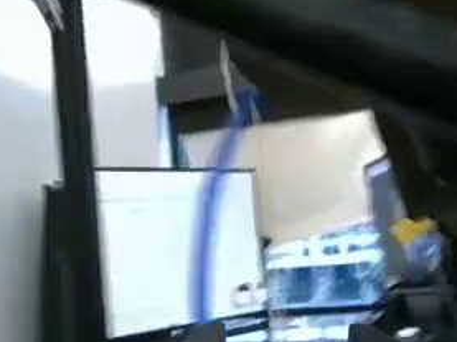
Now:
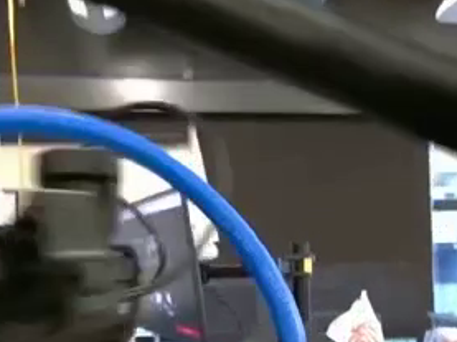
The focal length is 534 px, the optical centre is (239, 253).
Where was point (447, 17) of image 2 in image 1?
out of view
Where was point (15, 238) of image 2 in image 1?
moved
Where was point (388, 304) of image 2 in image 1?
out of view
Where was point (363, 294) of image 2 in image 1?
out of view
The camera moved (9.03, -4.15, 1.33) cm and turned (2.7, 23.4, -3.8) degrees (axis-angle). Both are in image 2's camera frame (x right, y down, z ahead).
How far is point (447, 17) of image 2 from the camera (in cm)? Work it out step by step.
Match in image 1: out of view, so can't triangulate
Estimated depth ≈ 216.3 cm
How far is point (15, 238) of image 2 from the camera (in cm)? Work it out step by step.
Match in image 1: it moved, so can't triangulate
Estimated depth ≈ 27.7 cm
